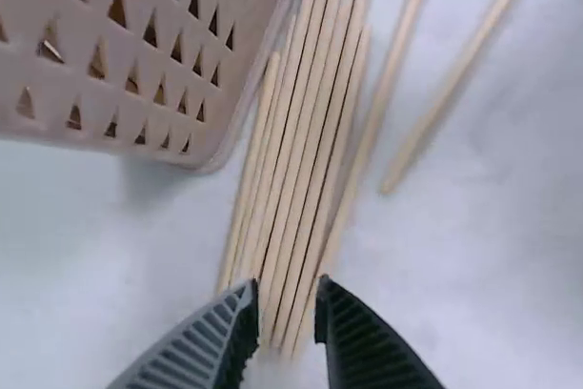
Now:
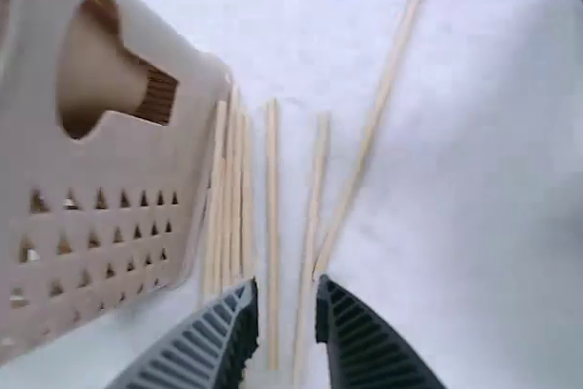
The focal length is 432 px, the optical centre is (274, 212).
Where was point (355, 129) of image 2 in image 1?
[482, 5]
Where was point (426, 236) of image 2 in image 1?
[550, 164]
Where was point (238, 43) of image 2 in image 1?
out of view
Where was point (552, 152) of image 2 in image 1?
out of view
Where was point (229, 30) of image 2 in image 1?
out of view
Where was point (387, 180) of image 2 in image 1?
[512, 81]
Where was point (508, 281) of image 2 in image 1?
out of view
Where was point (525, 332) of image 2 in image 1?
out of view
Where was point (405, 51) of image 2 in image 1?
out of view
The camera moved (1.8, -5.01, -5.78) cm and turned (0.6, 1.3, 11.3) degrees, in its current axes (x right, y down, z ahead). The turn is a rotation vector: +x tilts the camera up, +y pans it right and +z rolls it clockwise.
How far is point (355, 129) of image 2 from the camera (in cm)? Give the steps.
Match in image 1: (482, 5)
Lens distortion: small
Without the rotation = (482, 5) rotated by (-0.6, -1.3, -11.3) degrees = (426, -23)
Shift in y = -23 - 129 = -152 px
Pixels from centre = -23 - 212 = -235 px
Depth = (focal length * move down - pixels from centre * move ahead) / shift = (432 * (-5.01) - (-235) * (-5.78)) / (-152) = (-2164.32 - 1358.3) / (-152) = -3522.62 / (-152) = 23.2 cm
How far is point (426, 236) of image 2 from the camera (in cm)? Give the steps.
Match in image 1: (550, 164)
Lens distortion: small
Without the rotation = (550, 164) rotated by (-0.6, -1.3, -11.3) degrees = (522, 118)
Shift in y = 118 - 236 = -118 px
Pixels from centre = 118 - 212 = -94 px
Depth = (focal length * move down - pixels from centre * move ahead) / shift = (432 * (-5.01) - (-94) * (-5.78)) / (-118) = (-2164.32 - 543.32) / (-118) = -2707.64 / (-118) = 22.9 cm
